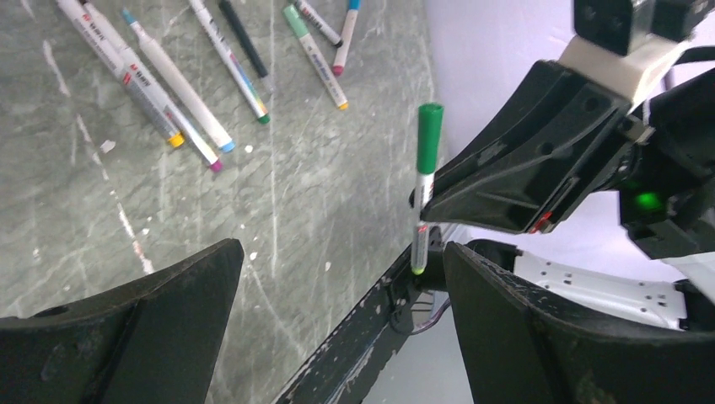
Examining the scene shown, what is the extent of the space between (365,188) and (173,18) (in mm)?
282

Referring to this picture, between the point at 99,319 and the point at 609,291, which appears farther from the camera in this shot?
the point at 609,291

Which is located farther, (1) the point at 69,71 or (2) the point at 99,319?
(1) the point at 69,71

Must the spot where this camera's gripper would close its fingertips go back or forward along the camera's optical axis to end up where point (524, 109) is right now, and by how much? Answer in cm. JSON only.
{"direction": "forward", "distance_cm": 7.9}

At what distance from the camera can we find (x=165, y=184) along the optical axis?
260 millimetres

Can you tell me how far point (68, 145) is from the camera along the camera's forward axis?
0.213 meters

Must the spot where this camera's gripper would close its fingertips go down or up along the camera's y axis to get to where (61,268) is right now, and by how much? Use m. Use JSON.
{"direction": "down", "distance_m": 0.020}

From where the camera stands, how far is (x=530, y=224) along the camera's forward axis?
0.245 meters

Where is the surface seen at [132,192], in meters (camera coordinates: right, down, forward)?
(-0.150, -0.008, 0.242)

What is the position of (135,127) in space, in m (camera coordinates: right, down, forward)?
(-0.149, -0.052, 0.244)

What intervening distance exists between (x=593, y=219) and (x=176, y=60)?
74.3cm

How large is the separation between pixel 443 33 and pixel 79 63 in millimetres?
645

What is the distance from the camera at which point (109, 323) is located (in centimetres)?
7.0

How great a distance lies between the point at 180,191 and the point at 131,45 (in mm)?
103

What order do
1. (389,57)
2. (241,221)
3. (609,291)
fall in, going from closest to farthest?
(241,221), (609,291), (389,57)

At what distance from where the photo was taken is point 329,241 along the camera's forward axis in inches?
16.23

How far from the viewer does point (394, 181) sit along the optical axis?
0.540 metres

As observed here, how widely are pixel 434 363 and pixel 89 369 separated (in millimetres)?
645

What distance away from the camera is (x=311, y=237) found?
0.389m

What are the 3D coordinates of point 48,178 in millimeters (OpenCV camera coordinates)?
(-175, -15, 204)

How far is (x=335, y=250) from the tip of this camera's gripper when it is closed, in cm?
27.5

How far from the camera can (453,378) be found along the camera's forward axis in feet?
2.264

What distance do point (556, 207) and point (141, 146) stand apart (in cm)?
28.4

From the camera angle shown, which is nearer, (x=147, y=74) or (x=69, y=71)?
(x=69, y=71)

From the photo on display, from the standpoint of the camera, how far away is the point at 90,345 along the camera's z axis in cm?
6.5

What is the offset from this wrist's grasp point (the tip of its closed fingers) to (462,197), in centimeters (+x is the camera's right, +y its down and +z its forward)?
(7.0, -2.2, 7.0)

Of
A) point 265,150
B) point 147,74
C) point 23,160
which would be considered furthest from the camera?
point 265,150
